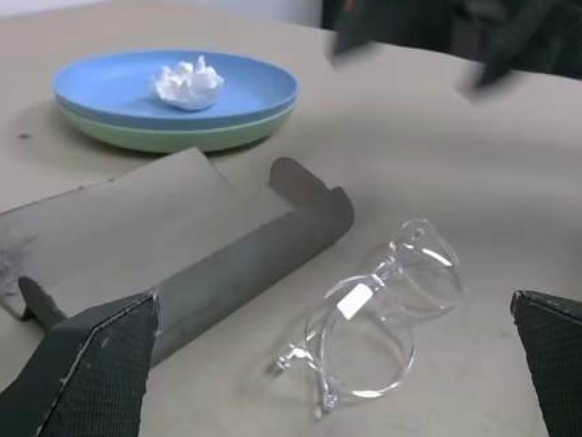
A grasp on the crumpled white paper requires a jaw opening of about 0.046 metres.
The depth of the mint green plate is 0.370 metres.
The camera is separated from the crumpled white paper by 0.433 metres.
